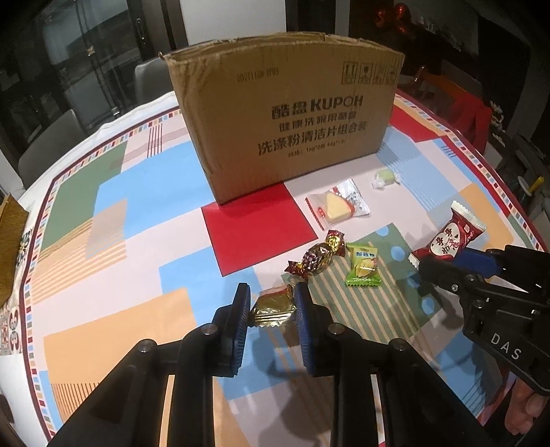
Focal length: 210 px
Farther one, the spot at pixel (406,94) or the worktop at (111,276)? The farther one is the spot at pixel (406,94).
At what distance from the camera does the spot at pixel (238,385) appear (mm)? The spot at pixel (238,385) sits about 129 millimetres away.
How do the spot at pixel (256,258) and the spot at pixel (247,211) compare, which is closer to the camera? Looks like the spot at pixel (256,258).
